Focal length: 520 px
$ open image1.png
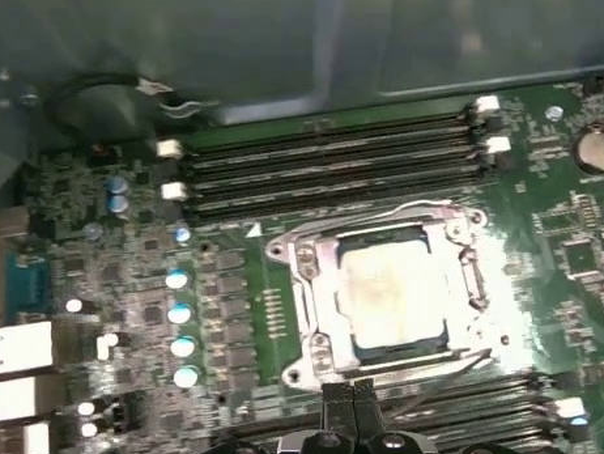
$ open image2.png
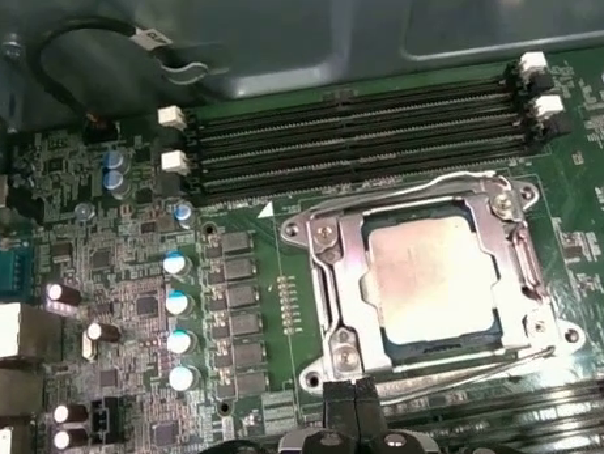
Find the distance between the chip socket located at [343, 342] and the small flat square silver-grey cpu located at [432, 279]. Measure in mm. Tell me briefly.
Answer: Best guess: 39 mm.
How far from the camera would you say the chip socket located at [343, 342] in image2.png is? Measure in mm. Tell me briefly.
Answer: I'd estimate 186 mm.
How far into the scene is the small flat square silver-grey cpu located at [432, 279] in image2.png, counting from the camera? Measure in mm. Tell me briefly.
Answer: It's about 187 mm away.
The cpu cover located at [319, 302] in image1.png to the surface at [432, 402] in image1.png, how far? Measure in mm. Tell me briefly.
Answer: Just about 64 mm.
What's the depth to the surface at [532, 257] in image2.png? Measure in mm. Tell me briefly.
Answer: The camera is 190 mm from the surface at [532, 257] in image2.png.
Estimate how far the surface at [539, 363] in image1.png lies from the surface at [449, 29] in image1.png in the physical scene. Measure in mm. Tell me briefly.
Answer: The distance is about 148 mm.
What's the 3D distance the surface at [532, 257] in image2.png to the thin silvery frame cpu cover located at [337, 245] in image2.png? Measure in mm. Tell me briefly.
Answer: I'd say 72 mm.
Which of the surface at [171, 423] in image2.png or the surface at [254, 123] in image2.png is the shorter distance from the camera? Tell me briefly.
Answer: The surface at [171, 423] in image2.png, by the look of it.
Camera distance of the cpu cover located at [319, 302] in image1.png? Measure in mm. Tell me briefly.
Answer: Estimated at 228 mm.
